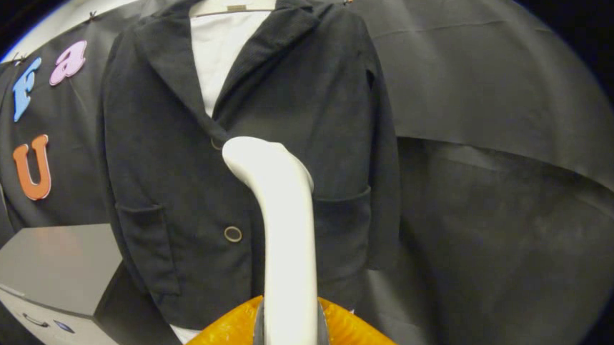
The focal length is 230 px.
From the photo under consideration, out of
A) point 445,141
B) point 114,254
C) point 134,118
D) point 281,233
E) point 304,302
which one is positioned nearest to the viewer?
point 304,302

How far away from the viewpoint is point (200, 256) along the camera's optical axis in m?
0.254

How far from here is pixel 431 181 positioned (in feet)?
1.749

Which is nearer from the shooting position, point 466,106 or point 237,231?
point 237,231

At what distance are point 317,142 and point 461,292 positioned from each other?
1.897 feet

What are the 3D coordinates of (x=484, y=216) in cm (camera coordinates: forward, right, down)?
(38.7, 39.4, 8.7)

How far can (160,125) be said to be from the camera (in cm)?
22.3

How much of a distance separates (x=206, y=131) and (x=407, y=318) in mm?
905

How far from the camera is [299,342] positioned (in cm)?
8.1

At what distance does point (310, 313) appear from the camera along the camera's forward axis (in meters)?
0.097

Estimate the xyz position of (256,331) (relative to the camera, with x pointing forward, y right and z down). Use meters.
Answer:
(0.083, -0.024, 0.086)

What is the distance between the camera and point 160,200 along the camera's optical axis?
9.37 inches

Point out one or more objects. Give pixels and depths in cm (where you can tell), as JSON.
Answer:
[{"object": "pale hanger", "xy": [233, 1]}, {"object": "white garment steamer", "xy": [281, 233], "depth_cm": 12.8}, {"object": "white shirt", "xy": [221, 47], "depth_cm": 23.3}, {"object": "grey box-like cabinet", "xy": [60, 268]}, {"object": "black blazer", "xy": [189, 161], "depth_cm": 24.1}]

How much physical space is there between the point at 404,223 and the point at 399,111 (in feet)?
1.234

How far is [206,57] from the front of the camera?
228 mm

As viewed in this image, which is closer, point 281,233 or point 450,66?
point 281,233

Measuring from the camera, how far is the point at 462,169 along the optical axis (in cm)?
44.2

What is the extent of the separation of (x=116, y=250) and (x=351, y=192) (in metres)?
0.436
